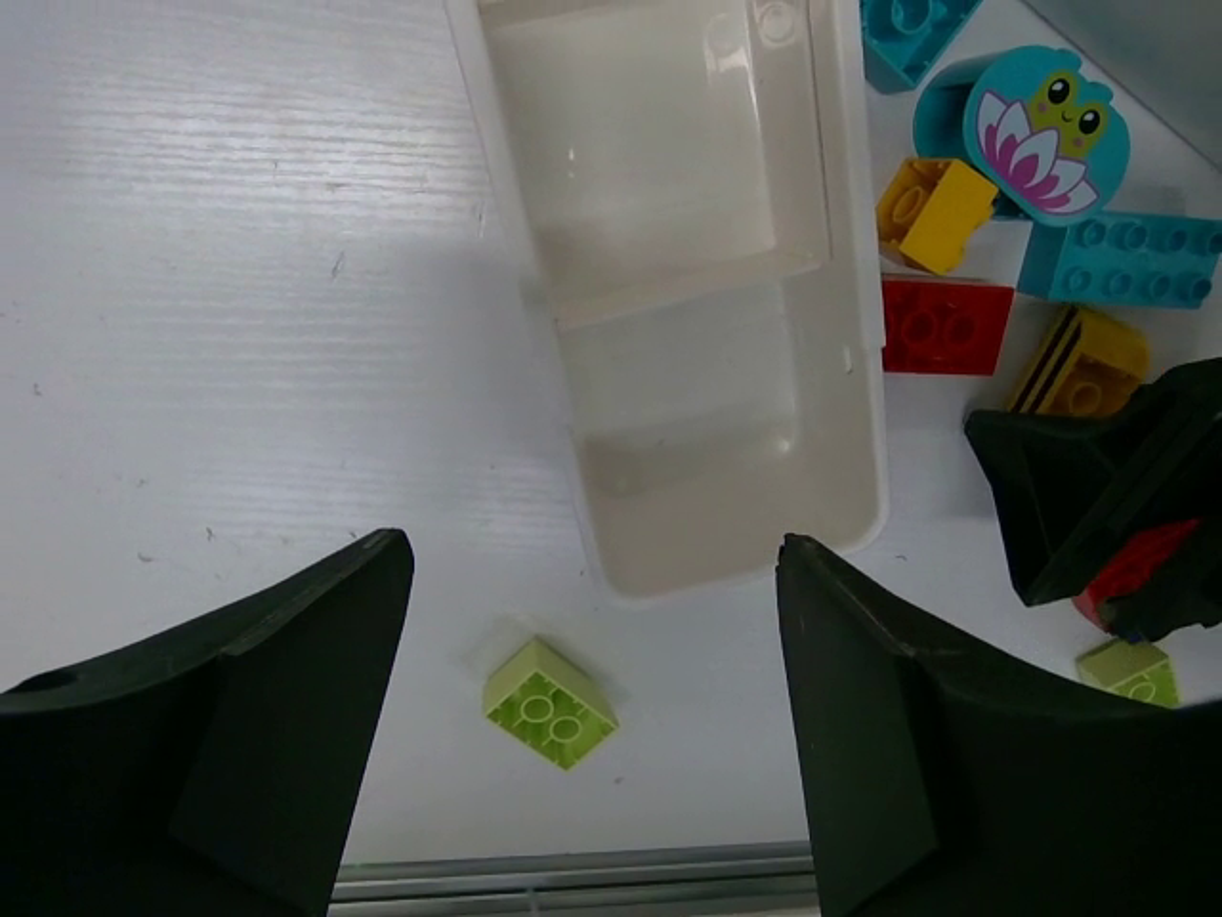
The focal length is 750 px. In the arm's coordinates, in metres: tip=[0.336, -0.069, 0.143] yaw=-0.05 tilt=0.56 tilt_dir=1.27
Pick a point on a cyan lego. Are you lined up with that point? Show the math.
Cyan lego: pixel (1117, 258)
Spot straight below the gripper: (546, 410)
Offset right in the image ≈ 0.203 m
Offset up in the image ≈ 0.047 m
Image right, in the arm's axes = (cos(yaw), sin(yaw)) = (cos(-0.05), sin(-0.05)) = (0.999, -0.050)
Image up, in the arm's axes = (-sin(yaw), cos(yaw)) = (0.050, 0.999)
Move = offset right · image right + offset up · image up = 0.203 · (0.999, -0.050) + 0.047 · (0.050, 0.999) = (0.205, 0.037) m
New position = tip + move = (0.336, -0.069) + (0.205, 0.037) = (0.541, -0.032) m
Distance to move = √(0.205² + 0.037²) = 0.208 m
Lined up (within 0.02 m)? 0.208 ≥ 0.02, so no
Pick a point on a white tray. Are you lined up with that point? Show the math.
White tray: pixel (676, 148)
Spot straight below the gripper: (546, 410)
Offset right in the image ≈ 0.046 m
Offset up in the image ≈ 0.081 m
Image right, in the arm's axes = (cos(yaw), sin(yaw)) = (cos(-0.05), sin(-0.05)) = (0.999, -0.050)
Image up, in the arm's axes = (-sin(yaw), cos(yaw)) = (0.050, 0.999)
Move = offset right · image right + offset up · image up = 0.046 · (0.999, -0.050) + 0.081 · (0.050, 0.999) = (0.050, 0.079) m
New position = tip + move = (0.336, -0.069) + (0.050, 0.079) = (0.386, 0.010) m
Distance to move = √(0.050² + 0.079²) = 0.093 m
Lined up (within 0.02 m)? 0.093 ≥ 0.02, so no
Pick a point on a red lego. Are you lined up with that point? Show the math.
Red lego: pixel (944, 323)
Spot straight below the gripper: (546, 410)
Offset right in the image ≈ 0.140 m
Offset up in the image ≈ 0.025 m
Image right, in the arm's axes = (cos(yaw), sin(yaw)) = (cos(-0.05), sin(-0.05)) = (0.999, -0.050)
Image up, in the arm's axes = (-sin(yaw), cos(yaw)) = (0.050, 0.999)
Move = offset right · image right + offset up · image up = 0.140 · (0.999, -0.050) + 0.025 · (0.050, 0.999) = (0.141, 0.018) m
New position = tip + move = (0.336, -0.069) + (0.141, 0.018) = (0.477, -0.051) m
Distance to move = √(0.141² + 0.018²) = 0.142 m
Lined up (within 0.02 m)? 0.142 ≥ 0.02, so no
